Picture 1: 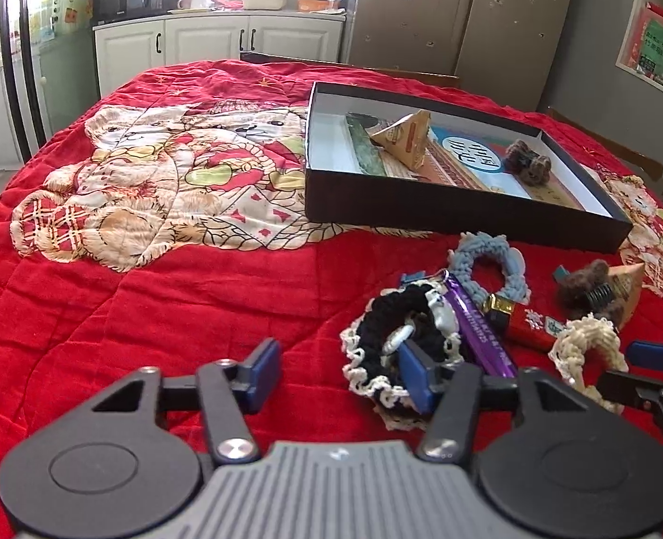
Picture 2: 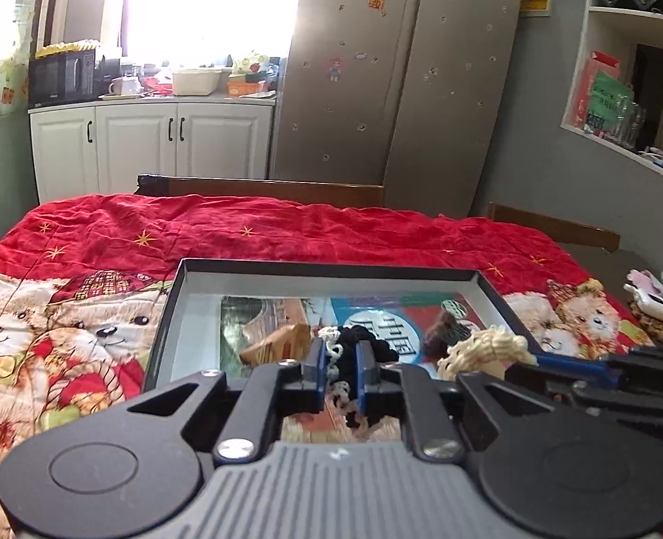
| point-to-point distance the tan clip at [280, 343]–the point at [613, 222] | 1140 mm |
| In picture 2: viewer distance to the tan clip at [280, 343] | 243 mm |
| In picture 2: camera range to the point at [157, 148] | 1474 mm |
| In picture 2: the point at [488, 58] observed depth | 1153 mm |
